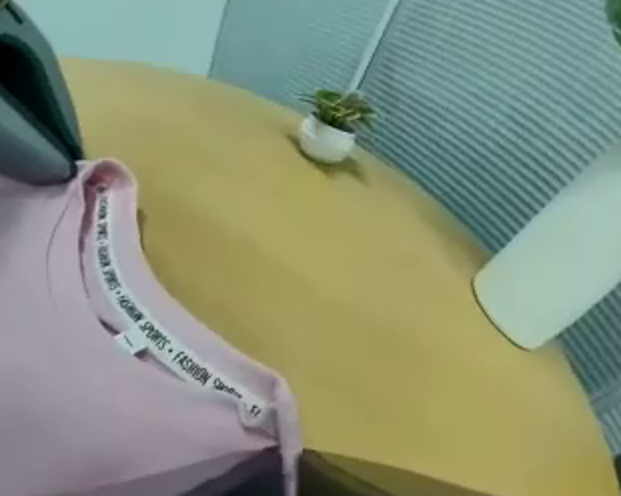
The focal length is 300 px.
Query: closest to cam between the spot at pixel column 121, row 437 and the spot at pixel column 231, row 221?
Result: the spot at pixel column 121, row 437
Query: Measure how far the spot at pixel column 69, row 467 and the spot at pixel column 121, row 437 are from each other.
Result: 2.9 centimeters
Query: Tell me whether the spot at pixel column 357, row 315 is closer to the camera than the spot at pixel column 215, row 429.
Result: no
